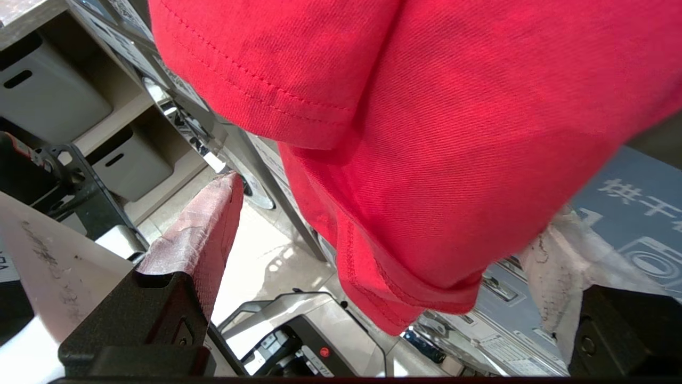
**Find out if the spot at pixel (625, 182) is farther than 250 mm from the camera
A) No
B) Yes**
A

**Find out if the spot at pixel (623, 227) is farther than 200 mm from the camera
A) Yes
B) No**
B

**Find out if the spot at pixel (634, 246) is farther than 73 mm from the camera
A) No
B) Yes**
B

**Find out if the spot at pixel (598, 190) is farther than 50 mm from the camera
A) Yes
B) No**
A

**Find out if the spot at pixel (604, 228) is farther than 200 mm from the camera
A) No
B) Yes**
A

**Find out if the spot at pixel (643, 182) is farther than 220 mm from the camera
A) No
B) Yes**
A

